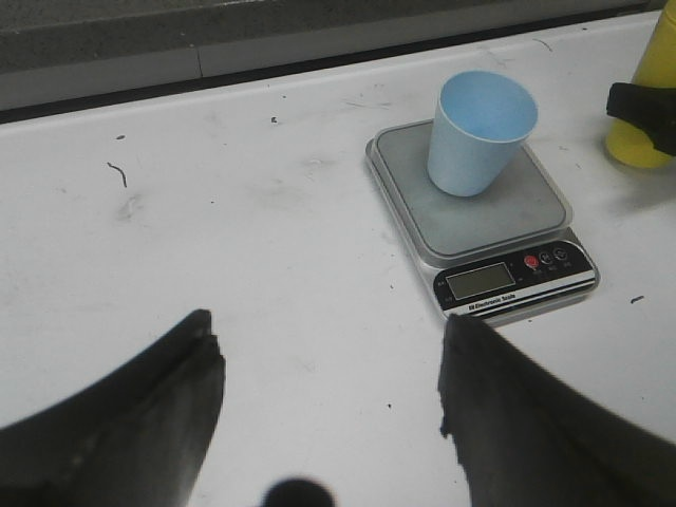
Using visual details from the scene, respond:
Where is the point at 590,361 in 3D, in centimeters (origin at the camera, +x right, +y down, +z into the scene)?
(19.9, 10.4, 41.2)

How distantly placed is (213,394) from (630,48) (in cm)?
71.2

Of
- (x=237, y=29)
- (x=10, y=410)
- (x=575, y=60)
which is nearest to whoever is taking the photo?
(x=10, y=410)

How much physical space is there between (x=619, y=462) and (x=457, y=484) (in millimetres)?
327

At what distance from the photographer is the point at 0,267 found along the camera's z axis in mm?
412

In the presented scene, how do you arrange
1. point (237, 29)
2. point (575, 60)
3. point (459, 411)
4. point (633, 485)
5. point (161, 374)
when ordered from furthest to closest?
point (575, 60) > point (237, 29) > point (459, 411) > point (161, 374) > point (633, 485)

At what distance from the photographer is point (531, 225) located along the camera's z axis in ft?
1.434

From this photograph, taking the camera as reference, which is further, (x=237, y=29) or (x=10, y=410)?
(x=237, y=29)

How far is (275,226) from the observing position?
1.498 ft

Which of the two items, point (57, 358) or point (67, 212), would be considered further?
point (67, 212)

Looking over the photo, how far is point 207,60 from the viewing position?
1.720 ft

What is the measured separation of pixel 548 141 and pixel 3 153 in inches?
20.82

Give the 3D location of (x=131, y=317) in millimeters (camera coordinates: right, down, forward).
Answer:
(-159, 67, 400)

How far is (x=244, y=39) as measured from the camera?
50.5 cm

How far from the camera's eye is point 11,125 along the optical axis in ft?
1.614

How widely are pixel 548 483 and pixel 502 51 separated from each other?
62.3 cm

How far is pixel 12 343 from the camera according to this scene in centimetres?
38.0

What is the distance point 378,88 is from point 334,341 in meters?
0.296

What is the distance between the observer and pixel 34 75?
47.1 cm

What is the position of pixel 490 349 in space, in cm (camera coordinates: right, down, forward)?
(2.9, 2.2, 9.8)

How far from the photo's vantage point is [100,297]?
16.01 inches

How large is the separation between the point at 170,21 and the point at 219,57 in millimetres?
70

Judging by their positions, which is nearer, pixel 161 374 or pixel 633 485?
pixel 633 485
